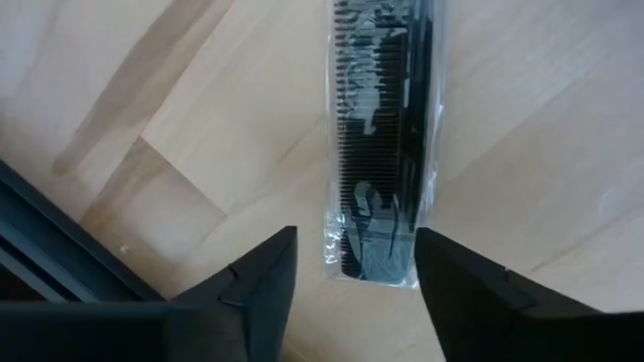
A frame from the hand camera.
[request] Estimate the gripper-frame move that brings the fingertips to the packeted black comb seen at [382, 141].
[reply] right by 0.8 centimetres, up by 3.3 centimetres, forward by 0.3 centimetres
